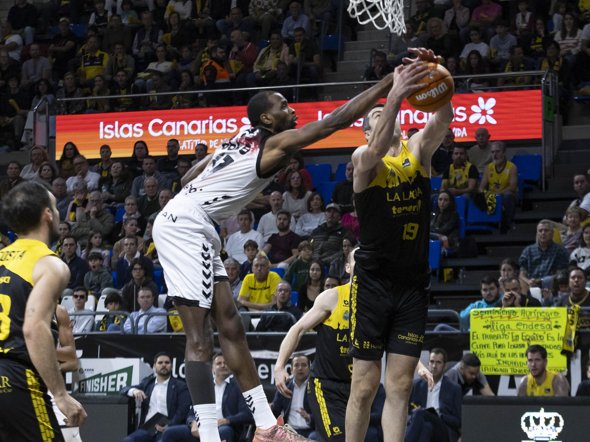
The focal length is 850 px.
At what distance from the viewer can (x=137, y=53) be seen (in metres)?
18.9

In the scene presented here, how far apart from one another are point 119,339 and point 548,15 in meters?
10.4

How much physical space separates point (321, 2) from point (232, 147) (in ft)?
42.8

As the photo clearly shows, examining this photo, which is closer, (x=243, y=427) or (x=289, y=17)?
(x=243, y=427)

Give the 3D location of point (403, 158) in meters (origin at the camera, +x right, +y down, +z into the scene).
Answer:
(0.67, -0.38, 5.23)

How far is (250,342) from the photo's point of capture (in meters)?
10.3

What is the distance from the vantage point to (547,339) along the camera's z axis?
9153 millimetres

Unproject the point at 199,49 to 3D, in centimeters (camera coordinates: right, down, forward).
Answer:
(-206, -370, 1837)

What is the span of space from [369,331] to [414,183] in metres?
0.94

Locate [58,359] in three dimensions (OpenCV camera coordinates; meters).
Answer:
(-2.05, 1.20, 7.39)

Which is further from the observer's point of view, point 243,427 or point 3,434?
point 243,427

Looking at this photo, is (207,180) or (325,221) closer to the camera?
(207,180)

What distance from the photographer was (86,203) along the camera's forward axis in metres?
15.6

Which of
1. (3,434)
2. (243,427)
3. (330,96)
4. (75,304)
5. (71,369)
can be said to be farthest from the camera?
(330,96)

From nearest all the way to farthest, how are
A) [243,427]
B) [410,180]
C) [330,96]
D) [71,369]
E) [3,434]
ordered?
[3,434], [410,180], [71,369], [243,427], [330,96]

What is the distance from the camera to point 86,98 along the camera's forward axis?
1686 cm

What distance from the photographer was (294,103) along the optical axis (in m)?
15.9

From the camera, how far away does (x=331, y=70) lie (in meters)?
17.5

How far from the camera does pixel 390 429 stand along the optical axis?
5.05 m

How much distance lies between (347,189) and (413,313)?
8.86 meters

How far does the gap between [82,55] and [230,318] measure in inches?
601

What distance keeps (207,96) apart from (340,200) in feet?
14.5

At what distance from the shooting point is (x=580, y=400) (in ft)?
26.9
